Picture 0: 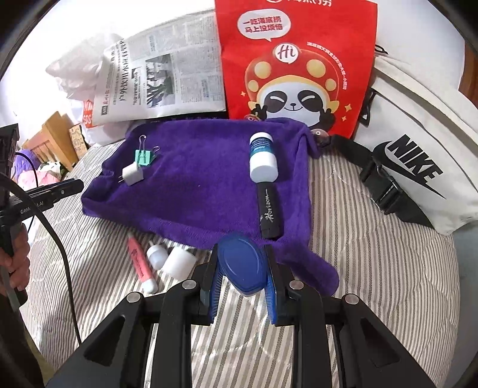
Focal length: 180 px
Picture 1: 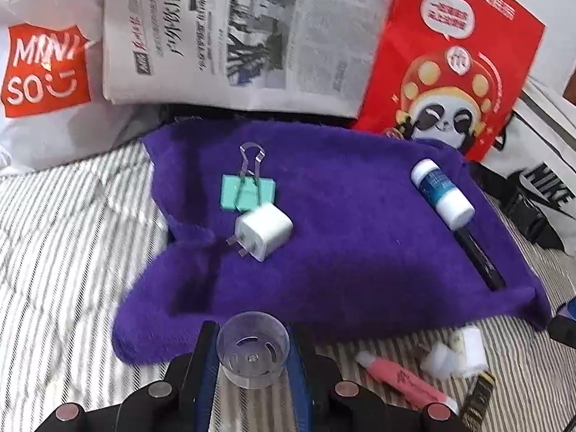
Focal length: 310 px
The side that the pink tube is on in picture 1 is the right.
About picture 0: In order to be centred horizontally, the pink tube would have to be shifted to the right.
